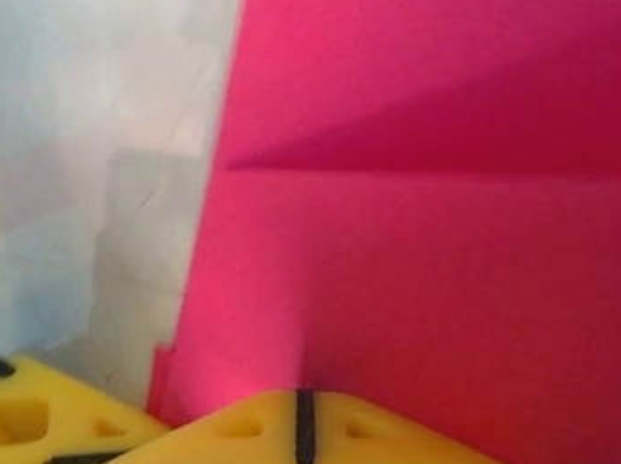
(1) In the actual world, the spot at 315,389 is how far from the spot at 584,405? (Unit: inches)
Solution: 1.4 inches
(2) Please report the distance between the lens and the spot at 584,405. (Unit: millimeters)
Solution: 67 millimeters
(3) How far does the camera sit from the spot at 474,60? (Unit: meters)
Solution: 0.062 meters
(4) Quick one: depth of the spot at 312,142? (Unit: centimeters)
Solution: 7.8 centimeters
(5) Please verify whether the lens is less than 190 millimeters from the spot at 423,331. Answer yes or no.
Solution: yes
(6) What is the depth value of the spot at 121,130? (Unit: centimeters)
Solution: 10.3 centimeters
